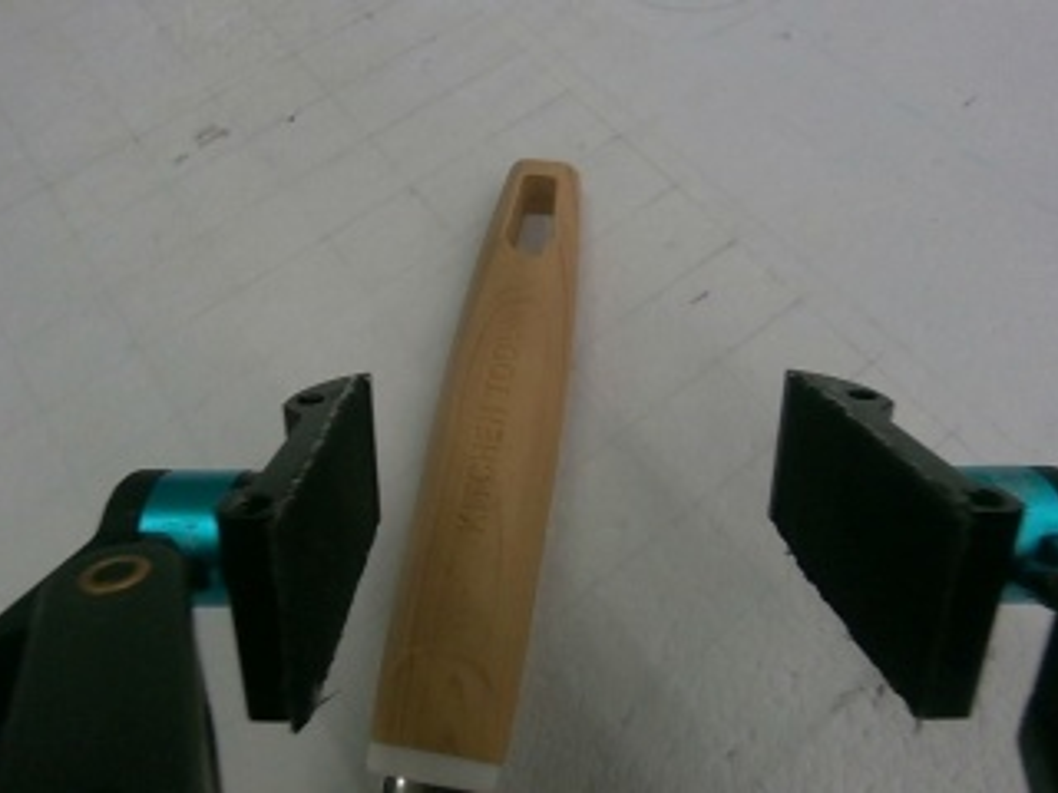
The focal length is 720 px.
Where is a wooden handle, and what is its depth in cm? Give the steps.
Location: (497, 460)
Endpoints: (425, 461), (552, 485)
Apparent size = sqrt((552 - 425)**2 + (485 - 461)**2) = 129 px
Real size ~ 2.2 cm
Depth = focal length * real size / apparent size = 720 * 2.2 / 129 = 12.3 cm
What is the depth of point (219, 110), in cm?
18.4
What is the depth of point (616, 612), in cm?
12.6
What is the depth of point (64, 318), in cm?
16.0
